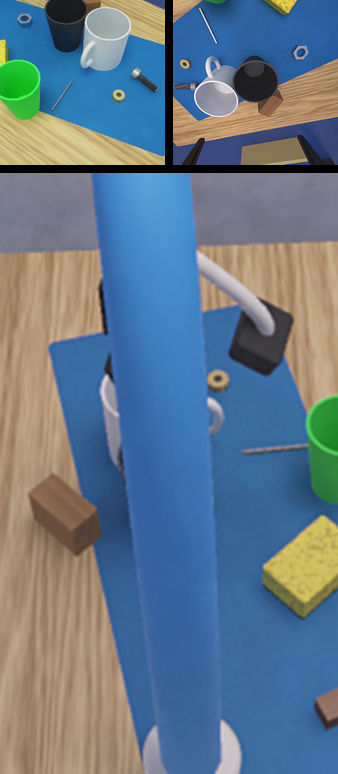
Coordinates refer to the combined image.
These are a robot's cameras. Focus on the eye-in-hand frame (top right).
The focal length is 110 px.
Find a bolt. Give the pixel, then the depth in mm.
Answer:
(187, 86), 292 mm

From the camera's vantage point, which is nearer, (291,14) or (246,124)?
(291,14)

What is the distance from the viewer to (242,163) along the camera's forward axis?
1362mm

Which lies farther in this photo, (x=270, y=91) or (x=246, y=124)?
(x=246, y=124)

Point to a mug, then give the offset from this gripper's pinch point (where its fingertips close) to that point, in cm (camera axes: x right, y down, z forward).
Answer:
[217,92], offset (-10.9, -2.6, 19.8)

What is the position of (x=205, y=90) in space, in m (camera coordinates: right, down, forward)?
(-0.127, 0.019, 0.261)

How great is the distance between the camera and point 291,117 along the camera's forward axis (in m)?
0.380

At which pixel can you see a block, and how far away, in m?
[270, 104], 0.288 m

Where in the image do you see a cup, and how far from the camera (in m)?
(255, 80), 0.287 m

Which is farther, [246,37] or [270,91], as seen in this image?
[246,37]

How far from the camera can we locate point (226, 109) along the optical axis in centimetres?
25.3

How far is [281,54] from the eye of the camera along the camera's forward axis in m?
0.282

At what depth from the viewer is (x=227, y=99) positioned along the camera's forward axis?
0.294m

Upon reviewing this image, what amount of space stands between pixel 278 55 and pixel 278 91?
104 mm

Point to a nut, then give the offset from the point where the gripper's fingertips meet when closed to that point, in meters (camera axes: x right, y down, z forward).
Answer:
(303, 53), offset (0.124, -0.129, 0.166)

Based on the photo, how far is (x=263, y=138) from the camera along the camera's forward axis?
1508mm

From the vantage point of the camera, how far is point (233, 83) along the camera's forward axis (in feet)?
0.654

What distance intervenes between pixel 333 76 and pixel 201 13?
37.9cm

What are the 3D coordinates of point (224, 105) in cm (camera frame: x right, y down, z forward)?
(-8.1, 5.9, 27.2)

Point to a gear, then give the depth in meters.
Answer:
(184, 64), 0.277 meters

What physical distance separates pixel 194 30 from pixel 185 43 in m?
0.042

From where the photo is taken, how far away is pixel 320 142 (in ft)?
5.155

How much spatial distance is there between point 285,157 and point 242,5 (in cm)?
158.0
